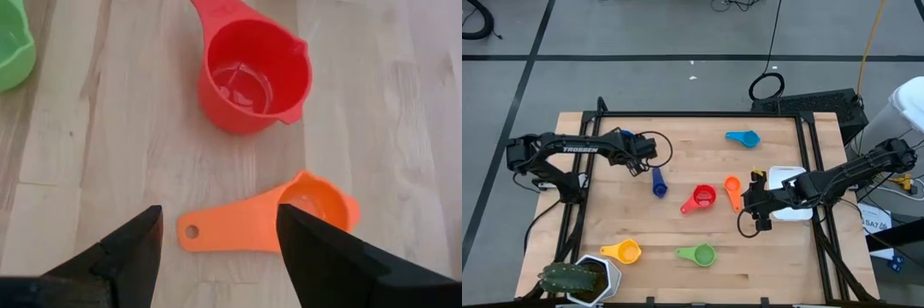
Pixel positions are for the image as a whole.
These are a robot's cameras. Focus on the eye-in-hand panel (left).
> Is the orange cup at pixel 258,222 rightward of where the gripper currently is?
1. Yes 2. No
1
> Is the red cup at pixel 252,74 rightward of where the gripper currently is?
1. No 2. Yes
2
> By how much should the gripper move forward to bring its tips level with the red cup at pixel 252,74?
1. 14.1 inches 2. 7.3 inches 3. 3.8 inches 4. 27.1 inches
2
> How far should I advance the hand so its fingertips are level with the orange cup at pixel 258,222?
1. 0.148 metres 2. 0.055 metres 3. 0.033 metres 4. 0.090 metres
4
